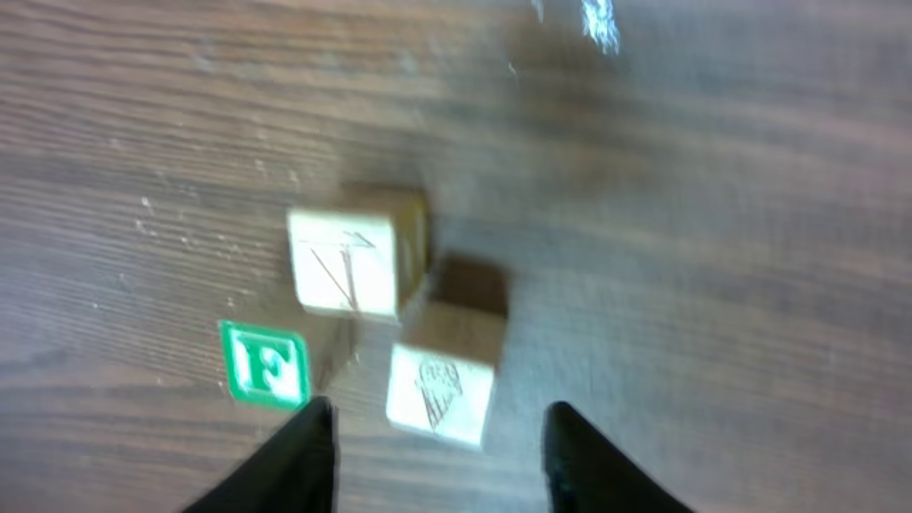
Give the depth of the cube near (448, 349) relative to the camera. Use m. about 0.132 m
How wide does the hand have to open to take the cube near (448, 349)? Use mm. about 30 mm
